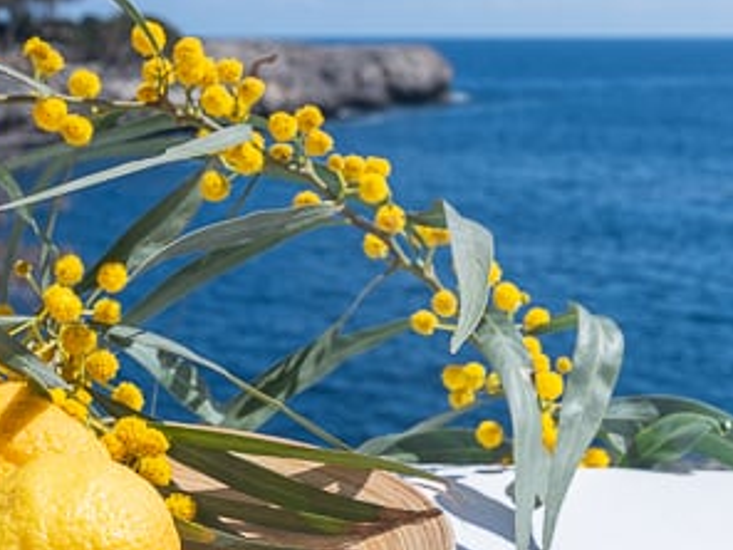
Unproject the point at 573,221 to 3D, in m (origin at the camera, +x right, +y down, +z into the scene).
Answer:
(2.81, -0.72, 20.56)

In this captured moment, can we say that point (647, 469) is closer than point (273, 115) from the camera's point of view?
No

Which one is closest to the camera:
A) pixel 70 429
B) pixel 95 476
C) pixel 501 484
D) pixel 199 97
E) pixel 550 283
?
pixel 95 476

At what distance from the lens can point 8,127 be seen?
298 inches

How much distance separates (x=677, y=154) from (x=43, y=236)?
28.5 metres

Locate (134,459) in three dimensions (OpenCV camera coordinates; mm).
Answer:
(-113, 90, 718)

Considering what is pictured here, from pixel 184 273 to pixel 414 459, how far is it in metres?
0.26

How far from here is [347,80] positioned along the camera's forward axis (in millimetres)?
30947

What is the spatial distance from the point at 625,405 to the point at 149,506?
2.12ft

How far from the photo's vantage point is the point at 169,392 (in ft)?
3.13

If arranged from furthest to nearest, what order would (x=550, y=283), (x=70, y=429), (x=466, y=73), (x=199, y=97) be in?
(x=466, y=73)
(x=550, y=283)
(x=199, y=97)
(x=70, y=429)

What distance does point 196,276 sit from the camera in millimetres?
985

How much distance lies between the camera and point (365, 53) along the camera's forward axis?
106 feet

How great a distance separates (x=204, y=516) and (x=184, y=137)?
0.31 meters

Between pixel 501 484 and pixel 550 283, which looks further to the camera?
pixel 550 283

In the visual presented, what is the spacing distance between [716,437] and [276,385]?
331 millimetres

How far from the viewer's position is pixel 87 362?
0.75 m

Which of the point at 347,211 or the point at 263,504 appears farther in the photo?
the point at 347,211

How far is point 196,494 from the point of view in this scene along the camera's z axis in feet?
2.55

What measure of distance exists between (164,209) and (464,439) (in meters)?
0.32

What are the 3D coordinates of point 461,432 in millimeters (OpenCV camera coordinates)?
(72, 120, 1136)

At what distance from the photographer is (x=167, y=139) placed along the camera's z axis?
3.07 ft

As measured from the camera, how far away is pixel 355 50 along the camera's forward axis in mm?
32258
